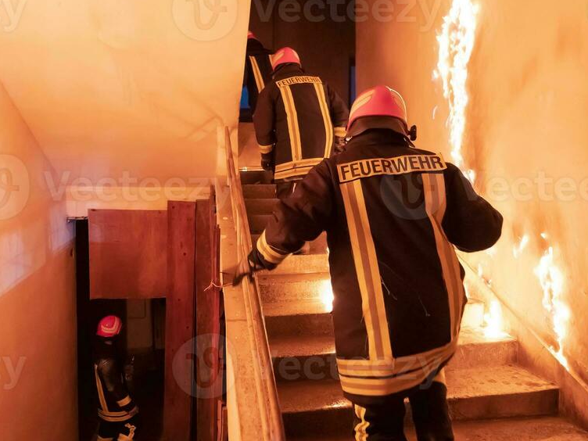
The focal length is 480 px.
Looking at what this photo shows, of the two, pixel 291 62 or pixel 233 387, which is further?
pixel 291 62

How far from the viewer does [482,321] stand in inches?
124

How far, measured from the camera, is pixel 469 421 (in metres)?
2.47

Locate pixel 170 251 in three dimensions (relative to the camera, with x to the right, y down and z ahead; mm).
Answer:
(-1479, 358, 5562)

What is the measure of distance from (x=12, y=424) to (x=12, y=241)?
140cm

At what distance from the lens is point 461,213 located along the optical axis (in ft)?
5.78

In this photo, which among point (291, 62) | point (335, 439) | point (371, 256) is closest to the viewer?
point (371, 256)

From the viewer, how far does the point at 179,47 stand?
3481 millimetres

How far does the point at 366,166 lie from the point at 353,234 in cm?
24

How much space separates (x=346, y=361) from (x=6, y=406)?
9.87 ft

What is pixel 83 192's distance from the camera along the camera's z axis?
16.4 ft

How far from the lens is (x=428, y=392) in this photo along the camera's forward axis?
180cm

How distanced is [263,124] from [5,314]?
238cm

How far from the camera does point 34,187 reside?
403 centimetres

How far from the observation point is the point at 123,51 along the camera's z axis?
3.41 meters

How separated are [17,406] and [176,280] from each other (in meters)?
2.28

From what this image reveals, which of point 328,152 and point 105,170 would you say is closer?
point 328,152

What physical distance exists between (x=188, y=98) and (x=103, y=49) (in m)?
0.82

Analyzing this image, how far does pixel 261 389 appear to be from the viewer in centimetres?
163

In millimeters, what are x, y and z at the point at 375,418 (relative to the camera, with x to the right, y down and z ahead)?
(270, 676, 1677)

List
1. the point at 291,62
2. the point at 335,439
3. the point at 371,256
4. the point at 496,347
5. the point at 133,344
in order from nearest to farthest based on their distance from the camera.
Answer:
1. the point at 371,256
2. the point at 335,439
3. the point at 496,347
4. the point at 291,62
5. the point at 133,344

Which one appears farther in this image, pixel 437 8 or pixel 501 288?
pixel 437 8

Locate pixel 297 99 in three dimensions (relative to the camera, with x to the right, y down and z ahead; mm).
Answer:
(8, -827, 3255)
